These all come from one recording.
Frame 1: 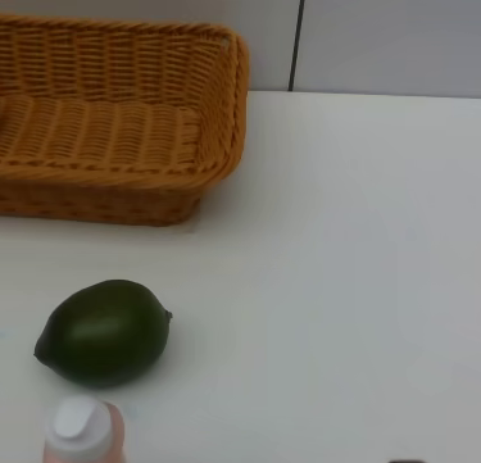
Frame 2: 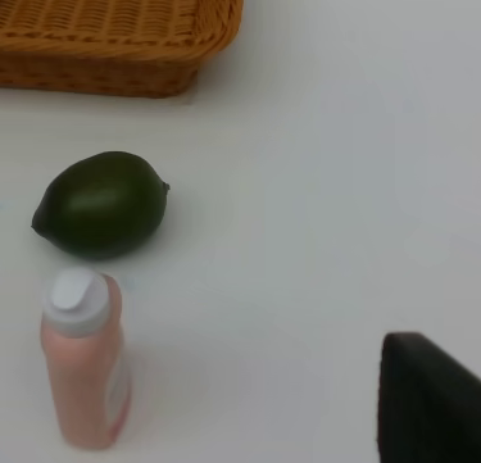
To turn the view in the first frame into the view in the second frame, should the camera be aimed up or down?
Down
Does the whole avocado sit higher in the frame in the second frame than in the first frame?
Yes
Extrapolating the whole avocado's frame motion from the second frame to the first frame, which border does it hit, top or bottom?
Bottom
